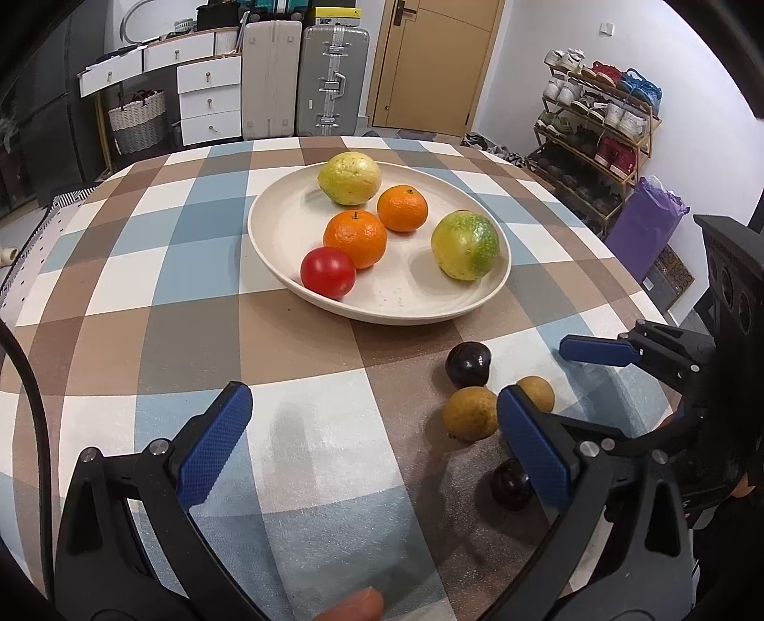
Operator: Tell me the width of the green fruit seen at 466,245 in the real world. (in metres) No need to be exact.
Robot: 0.05
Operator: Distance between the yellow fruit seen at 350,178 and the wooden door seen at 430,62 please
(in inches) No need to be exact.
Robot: 90
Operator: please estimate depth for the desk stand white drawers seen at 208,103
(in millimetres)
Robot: 1135
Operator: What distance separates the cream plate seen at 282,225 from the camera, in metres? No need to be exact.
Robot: 0.24
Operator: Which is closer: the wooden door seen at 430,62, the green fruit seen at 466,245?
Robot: green fruit
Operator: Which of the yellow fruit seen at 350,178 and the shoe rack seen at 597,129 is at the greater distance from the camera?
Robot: shoe rack
